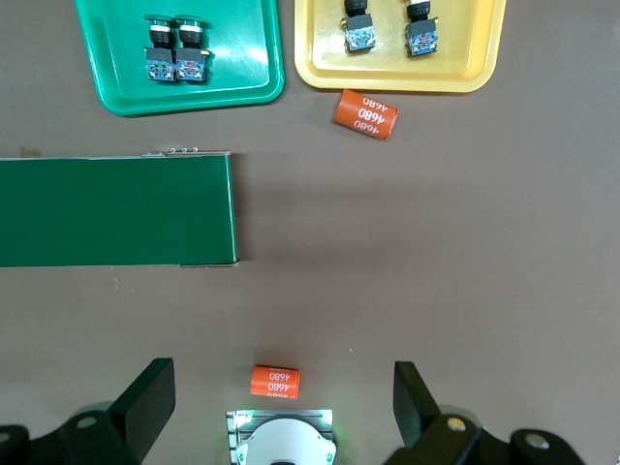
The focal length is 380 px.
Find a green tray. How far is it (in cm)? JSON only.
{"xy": [246, 67], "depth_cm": 51.4}
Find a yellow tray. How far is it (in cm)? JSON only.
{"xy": [461, 65], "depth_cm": 51.3}
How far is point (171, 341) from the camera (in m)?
0.649
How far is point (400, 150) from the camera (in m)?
0.552
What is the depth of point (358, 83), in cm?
50.3
